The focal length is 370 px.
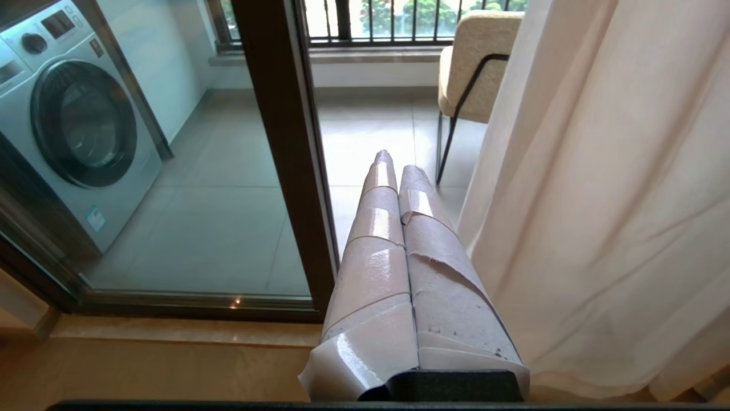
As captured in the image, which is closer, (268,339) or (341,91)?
(268,339)

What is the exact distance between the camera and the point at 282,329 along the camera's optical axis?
1276 millimetres

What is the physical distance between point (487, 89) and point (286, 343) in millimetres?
1128

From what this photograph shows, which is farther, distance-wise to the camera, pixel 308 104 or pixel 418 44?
pixel 418 44

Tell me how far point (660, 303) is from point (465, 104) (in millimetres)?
922

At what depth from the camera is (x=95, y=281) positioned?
48.87 inches

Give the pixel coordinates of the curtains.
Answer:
(599, 199)

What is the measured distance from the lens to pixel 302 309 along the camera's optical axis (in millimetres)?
1246

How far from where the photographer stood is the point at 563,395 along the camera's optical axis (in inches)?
41.83

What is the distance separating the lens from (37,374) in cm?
120.8

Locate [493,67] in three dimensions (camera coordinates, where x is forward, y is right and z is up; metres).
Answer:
(1.210, 0.433, 0.486)

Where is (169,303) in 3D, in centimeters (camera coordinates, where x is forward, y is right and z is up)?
(127.2, -67.6, -31.7)

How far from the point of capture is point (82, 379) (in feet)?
3.906

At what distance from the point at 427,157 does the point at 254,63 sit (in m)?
1.472

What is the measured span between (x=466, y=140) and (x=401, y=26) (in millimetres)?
809

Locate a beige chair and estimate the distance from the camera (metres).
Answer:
(474, 63), 1.229 metres

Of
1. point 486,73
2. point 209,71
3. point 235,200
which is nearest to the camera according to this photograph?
point 209,71

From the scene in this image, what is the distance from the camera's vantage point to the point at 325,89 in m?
2.350

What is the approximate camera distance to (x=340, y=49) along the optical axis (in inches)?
87.82
